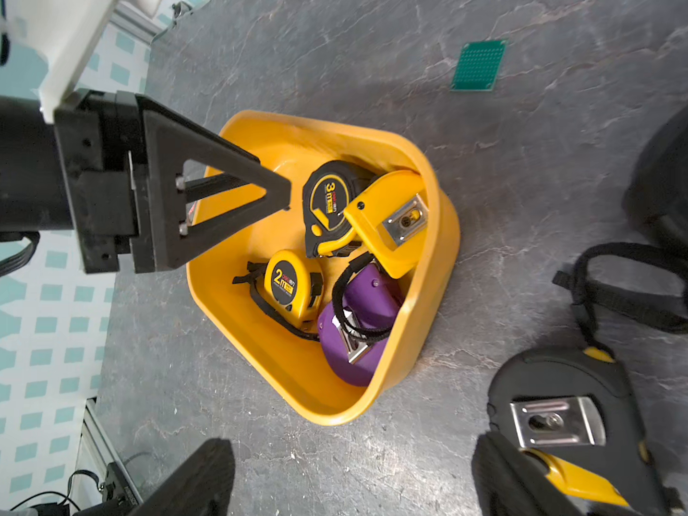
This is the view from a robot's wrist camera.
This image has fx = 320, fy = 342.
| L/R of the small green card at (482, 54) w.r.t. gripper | right |
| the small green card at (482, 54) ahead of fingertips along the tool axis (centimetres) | 19.3 |
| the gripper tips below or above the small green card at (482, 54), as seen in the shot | below |
